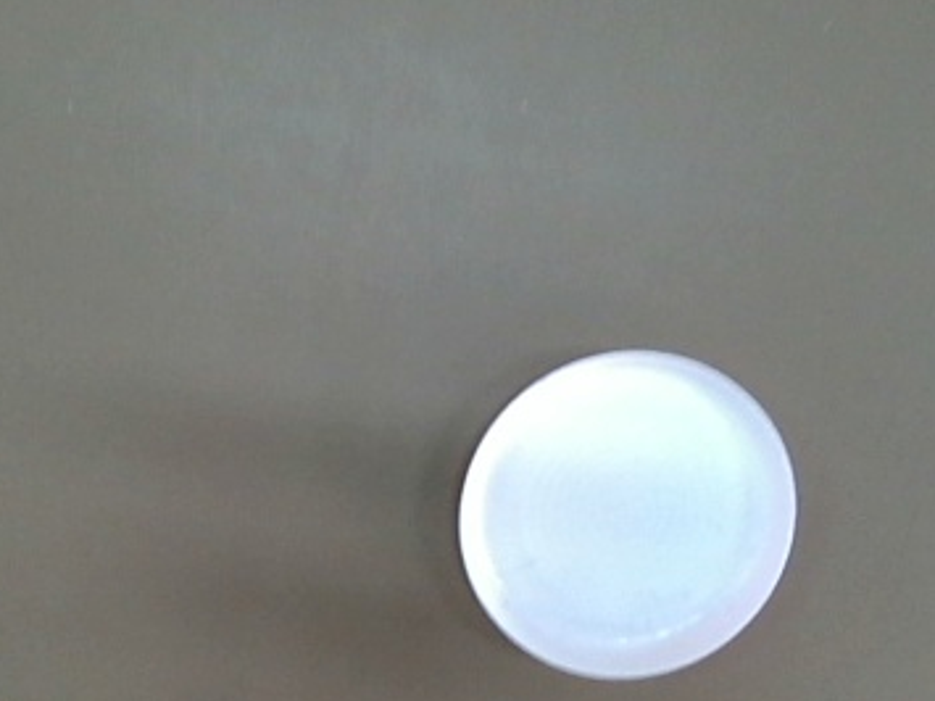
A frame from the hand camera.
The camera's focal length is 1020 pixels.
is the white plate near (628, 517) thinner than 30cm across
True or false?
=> true
